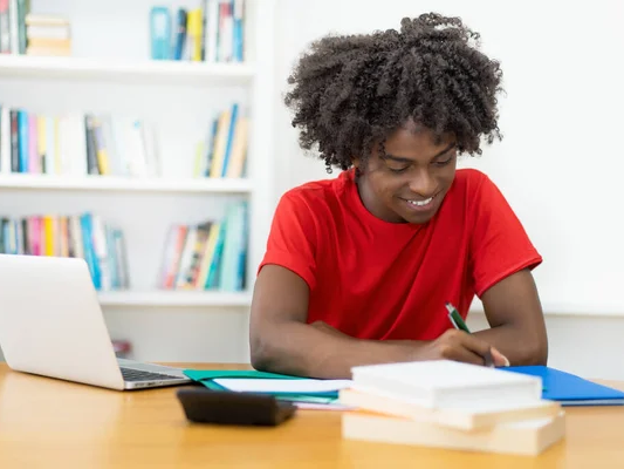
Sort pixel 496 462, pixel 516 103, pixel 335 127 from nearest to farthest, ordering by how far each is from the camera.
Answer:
1. pixel 496 462
2. pixel 335 127
3. pixel 516 103

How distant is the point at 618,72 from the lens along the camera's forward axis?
2.63m

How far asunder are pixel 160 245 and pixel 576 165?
1.33 m

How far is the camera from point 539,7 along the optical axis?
266cm

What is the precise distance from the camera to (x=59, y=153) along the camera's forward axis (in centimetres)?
281

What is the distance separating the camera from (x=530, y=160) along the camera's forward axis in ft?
8.70

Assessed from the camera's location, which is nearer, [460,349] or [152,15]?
[460,349]

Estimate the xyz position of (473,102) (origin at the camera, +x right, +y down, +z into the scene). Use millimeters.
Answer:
(313, -256, 1775)

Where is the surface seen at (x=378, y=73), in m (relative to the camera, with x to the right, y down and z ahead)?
(0.13, -0.31, 1.75)

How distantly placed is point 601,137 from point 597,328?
0.56m

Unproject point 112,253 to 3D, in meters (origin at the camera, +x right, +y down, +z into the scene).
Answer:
(-0.62, 0.06, 2.87)

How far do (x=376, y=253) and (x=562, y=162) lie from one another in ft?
3.19

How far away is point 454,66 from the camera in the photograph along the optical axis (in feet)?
5.77

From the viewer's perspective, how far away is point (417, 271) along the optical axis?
1.93m

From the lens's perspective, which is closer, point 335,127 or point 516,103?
point 335,127

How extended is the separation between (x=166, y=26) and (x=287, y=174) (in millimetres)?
585

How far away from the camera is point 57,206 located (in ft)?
9.77

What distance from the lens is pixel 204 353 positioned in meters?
3.03

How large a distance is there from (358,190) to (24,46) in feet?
4.37

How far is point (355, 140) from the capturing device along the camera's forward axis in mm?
1789

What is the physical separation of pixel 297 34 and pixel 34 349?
1.58m

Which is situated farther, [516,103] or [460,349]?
[516,103]

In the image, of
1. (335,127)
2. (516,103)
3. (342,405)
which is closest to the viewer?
(342,405)
